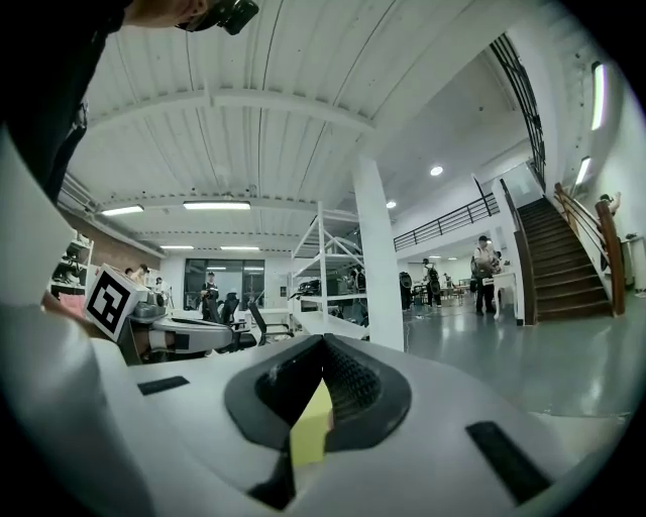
Depth estimate for the surface at (344, 140), please. (Unit: metres) 1.66m
Is the surface at (199, 205) more distant from the camera than 1.5m? yes
From this vantage point, how far off is the surface at (268, 232) (metres)? 4.52m
Could you check if the surface at (339, 223) is closer to the camera than 0.74m? no
what depth is the surface at (261, 146) at
(Unit: metres) 1.65m
How long would a straight line from the surface at (199, 205) to the surface at (344, 140) be (metres)? 2.46m
